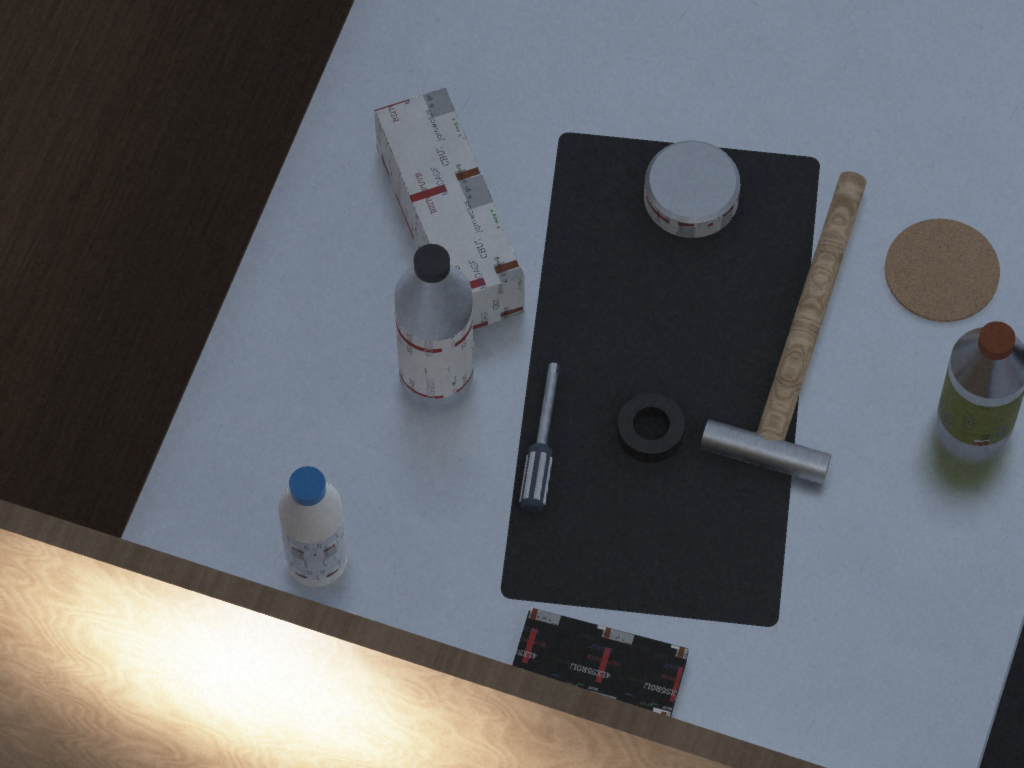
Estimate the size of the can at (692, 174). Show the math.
Real span ~ 8.8 cm
Endpoints: (692, 141), (692, 237)
Apparent span = 237 - 141 = 96 px
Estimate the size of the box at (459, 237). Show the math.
Real span ~ 21.5 cm
Endpoints: (403, 101), (495, 321)
Apparent span = sqrt((495 - 403)**2 + (321 - 101)**2) = 238 px
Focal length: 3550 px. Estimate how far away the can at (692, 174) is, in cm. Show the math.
Depth = focal length * real span / apparent span = 3550 * 8.8 / 96 = 325.4 cm
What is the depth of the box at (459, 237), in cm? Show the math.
Depth = focal length * real span / apparent span = 3550 * 21.5 / 238 = 320.7 cm
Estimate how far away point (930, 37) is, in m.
3.268
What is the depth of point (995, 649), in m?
2.999
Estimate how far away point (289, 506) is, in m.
2.919
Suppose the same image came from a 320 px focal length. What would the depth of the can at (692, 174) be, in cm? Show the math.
Depth = focal length * real span / apparent span = 320 * 8.8 / 96 = 29.3 cm
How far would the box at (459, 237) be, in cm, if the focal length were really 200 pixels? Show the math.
Depth = focal length * real span / apparent span = 200 * 21.5 / 238 = 18.1 cm
